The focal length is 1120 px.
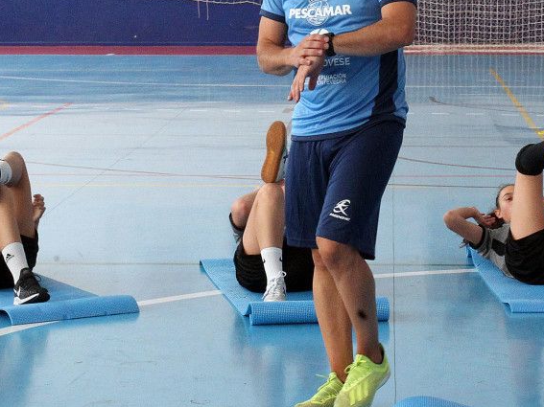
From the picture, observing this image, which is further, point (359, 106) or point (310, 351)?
point (310, 351)

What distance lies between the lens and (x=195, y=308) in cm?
504

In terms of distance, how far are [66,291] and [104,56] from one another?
576 inches

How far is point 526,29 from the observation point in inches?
792

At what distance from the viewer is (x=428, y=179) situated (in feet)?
26.1

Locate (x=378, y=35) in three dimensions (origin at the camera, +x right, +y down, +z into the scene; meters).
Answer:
(0.32, -0.51, 3.37)

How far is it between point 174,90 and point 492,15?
8.43 metres

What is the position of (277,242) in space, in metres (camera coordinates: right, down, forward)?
(0.03, 0.18, 5.01)

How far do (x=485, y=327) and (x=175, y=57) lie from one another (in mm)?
15015

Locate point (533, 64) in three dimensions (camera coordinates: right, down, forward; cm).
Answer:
(405, -216, 1696)

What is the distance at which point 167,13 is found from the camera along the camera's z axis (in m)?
21.1

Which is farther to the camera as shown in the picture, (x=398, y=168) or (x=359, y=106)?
(x=398, y=168)

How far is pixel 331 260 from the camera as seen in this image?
358 centimetres

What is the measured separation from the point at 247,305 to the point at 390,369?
105 cm

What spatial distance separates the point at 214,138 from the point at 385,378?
641 cm

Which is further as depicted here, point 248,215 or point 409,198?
point 409,198

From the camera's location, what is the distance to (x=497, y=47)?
19713 millimetres

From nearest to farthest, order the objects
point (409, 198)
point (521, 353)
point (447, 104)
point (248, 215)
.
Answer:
1. point (521, 353)
2. point (248, 215)
3. point (409, 198)
4. point (447, 104)

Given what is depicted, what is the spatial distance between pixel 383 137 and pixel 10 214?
215 centimetres

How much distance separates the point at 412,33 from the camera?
3.32 m

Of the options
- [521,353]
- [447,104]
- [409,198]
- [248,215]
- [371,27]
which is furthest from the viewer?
[447,104]

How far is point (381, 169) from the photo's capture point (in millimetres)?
3583

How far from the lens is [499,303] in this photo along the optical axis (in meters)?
5.01
